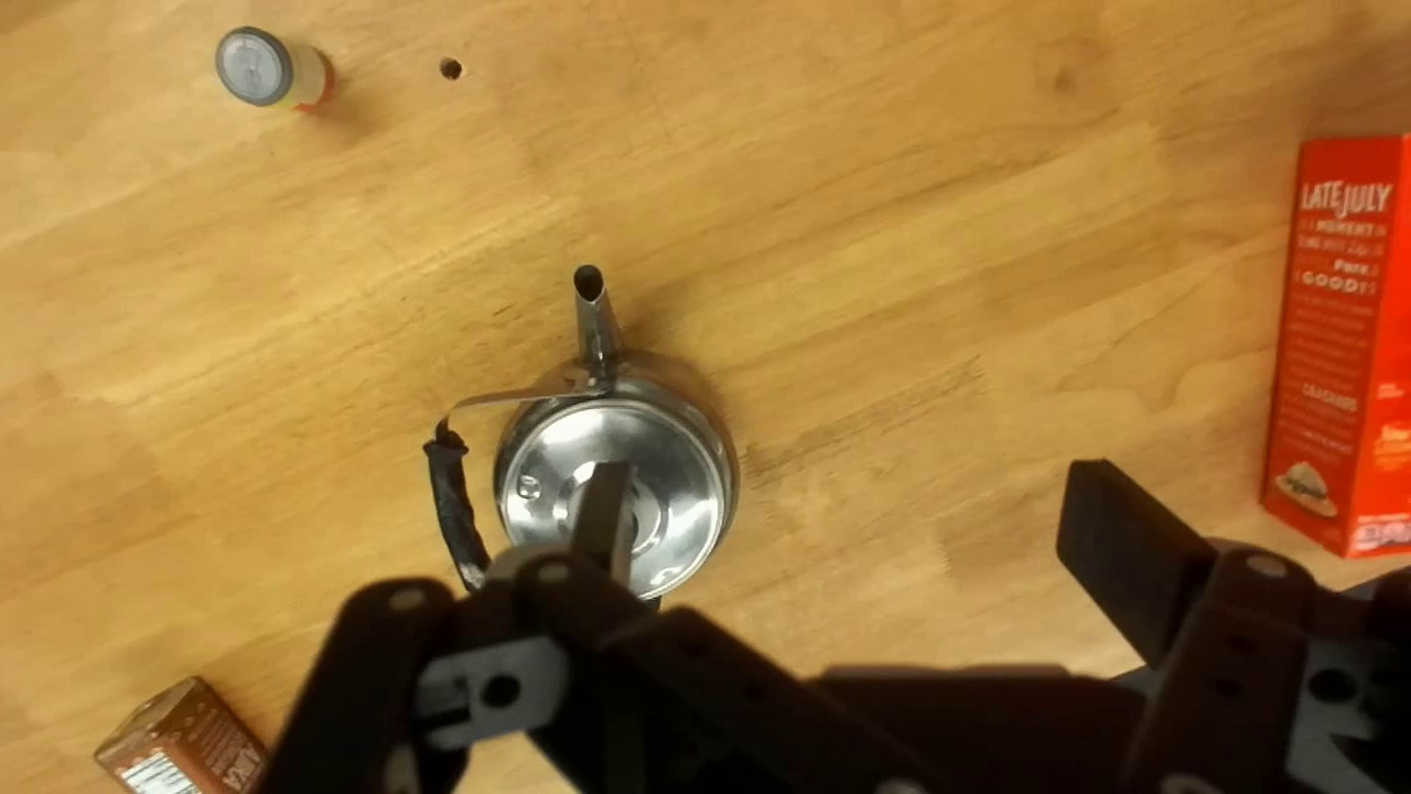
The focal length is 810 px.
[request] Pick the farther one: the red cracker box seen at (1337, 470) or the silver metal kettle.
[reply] The red cracker box
